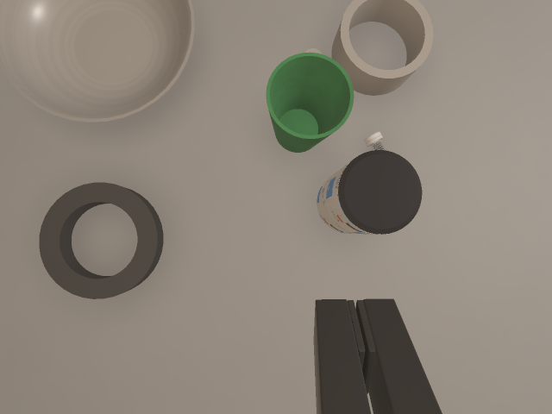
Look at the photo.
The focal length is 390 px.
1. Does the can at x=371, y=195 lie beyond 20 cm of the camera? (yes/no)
Yes
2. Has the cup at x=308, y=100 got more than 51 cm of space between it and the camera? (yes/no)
No
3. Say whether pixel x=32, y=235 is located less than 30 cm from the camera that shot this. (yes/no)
No
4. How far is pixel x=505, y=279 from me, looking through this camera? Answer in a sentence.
The distance between the camera and pixel x=505, y=279 comes out to 41.9 cm.
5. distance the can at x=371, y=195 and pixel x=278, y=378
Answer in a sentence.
The estimated distance from pixel x=278, y=378 to the can at x=371, y=195 is 22.8 cm.
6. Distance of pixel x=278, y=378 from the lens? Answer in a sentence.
In camera coordinates, pixel x=278, y=378 has a depth of 40.3 cm.
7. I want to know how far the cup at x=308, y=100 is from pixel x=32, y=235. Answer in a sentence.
From the cup at x=308, y=100 to pixel x=32, y=235 it is 31.9 cm.
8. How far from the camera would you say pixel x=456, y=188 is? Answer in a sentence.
The camera is separated from pixel x=456, y=188 by 42.3 cm.
